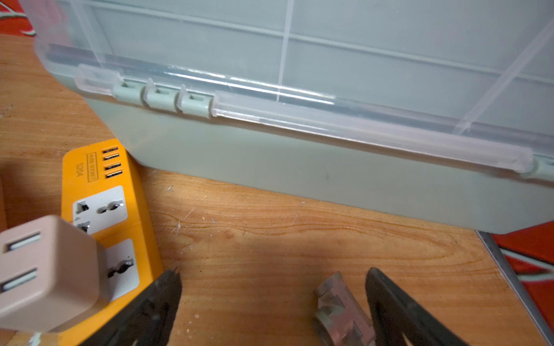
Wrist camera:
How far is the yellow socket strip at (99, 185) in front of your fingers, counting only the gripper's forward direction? 7.8 cm
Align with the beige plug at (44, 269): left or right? left
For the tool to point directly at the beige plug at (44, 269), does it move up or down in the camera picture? up
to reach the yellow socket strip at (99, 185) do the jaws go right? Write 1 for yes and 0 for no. 0
